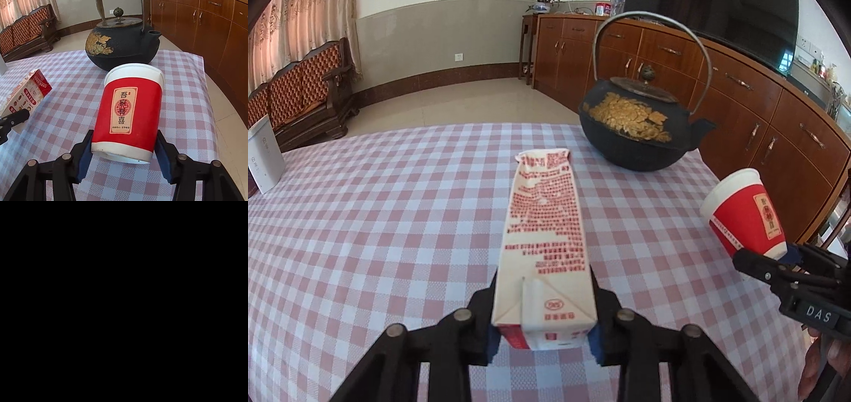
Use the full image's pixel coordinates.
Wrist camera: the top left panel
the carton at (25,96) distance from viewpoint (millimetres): 151
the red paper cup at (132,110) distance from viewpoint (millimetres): 92
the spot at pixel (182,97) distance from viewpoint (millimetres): 183
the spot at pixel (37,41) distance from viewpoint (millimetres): 1462
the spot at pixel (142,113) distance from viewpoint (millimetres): 92
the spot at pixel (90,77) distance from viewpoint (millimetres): 243
